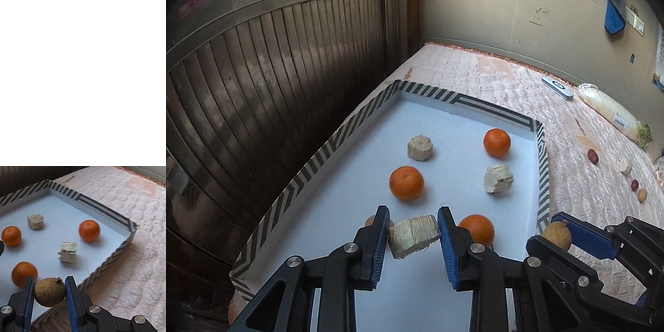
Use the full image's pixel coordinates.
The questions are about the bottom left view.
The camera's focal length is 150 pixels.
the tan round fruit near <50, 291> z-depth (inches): 4
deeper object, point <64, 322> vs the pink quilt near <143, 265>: pink quilt near <143, 265>
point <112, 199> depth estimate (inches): 14
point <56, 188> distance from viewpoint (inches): 12
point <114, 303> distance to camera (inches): 7
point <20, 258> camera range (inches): 8
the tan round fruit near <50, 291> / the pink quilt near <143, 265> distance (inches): 7
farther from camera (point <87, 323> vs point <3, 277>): point <3, 277>
